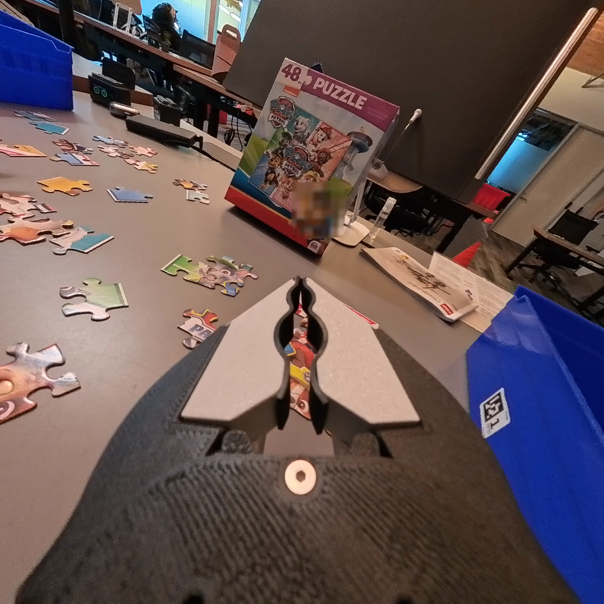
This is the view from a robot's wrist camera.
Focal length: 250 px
Which of point (x=582, y=120) and point (x=314, y=134) is at the front, depth-wise? Answer in a sentence.

Point (x=314, y=134) is closer to the camera.

Estimate the distance that separates point (x=360, y=511) and point (x=582, y=120). No need to be exact. Tell me briefly.

Straight line: 799 centimetres.

Could you check if point (x=261, y=356) is closer to the camera than 5 centimetres? Reply YES or NO.

NO

